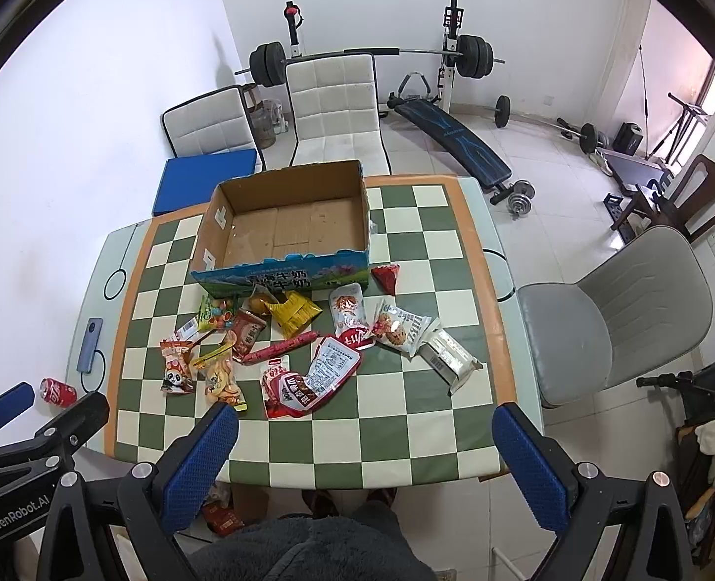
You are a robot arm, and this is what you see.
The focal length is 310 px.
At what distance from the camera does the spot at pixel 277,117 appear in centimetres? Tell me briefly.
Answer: 202.2 cm or so.
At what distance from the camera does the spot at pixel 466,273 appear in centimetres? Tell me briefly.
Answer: 58.7 cm or so.
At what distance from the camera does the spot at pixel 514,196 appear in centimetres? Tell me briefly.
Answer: 149.6 cm or so.
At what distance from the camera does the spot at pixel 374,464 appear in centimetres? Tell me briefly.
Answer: 43.5 cm or so.
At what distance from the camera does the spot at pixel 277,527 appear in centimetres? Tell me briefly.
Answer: 28.7 cm or so.
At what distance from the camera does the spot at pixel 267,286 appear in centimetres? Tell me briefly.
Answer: 56.2 cm or so.
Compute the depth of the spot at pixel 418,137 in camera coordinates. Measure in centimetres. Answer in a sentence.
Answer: The depth is 193.1 cm.
